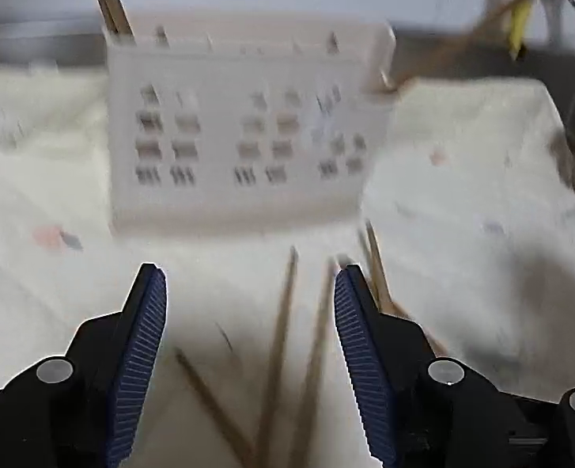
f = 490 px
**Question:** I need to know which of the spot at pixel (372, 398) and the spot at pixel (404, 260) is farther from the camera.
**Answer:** the spot at pixel (404, 260)

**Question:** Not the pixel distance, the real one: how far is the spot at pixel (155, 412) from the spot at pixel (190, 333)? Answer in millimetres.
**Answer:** 56 millimeters

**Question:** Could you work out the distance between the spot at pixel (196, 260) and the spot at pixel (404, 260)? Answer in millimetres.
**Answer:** 152 millimeters

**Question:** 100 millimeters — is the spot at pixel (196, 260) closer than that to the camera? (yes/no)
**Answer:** no

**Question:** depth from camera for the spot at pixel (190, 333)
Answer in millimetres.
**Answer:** 277 millimeters

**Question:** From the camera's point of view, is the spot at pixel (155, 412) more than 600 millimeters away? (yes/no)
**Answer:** no

